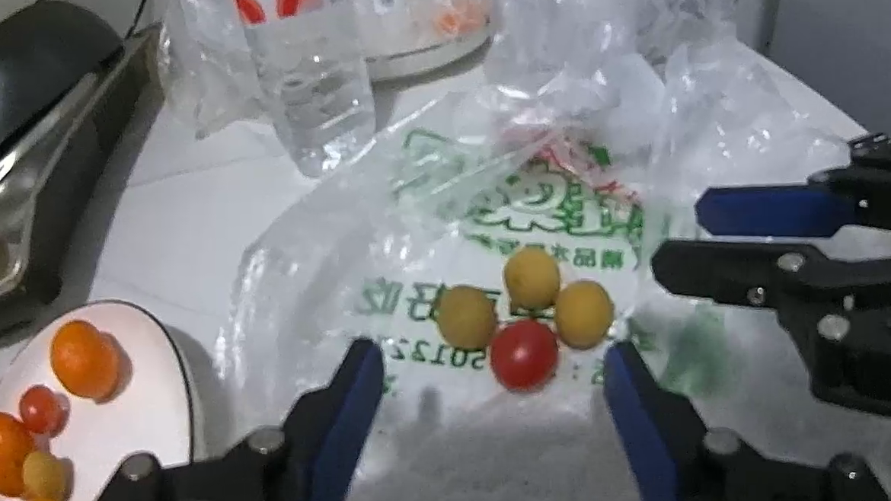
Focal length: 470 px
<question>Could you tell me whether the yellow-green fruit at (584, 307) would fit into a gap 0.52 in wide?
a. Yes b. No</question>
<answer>b.</answer>
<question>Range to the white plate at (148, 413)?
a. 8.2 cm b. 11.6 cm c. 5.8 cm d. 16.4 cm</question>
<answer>d.</answer>
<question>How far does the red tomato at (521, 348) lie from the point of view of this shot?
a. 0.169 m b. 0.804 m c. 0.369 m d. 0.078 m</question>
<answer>a.</answer>
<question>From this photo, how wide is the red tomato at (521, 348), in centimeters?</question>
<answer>2.6 cm</answer>
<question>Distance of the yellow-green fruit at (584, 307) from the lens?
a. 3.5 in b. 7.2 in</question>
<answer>b.</answer>
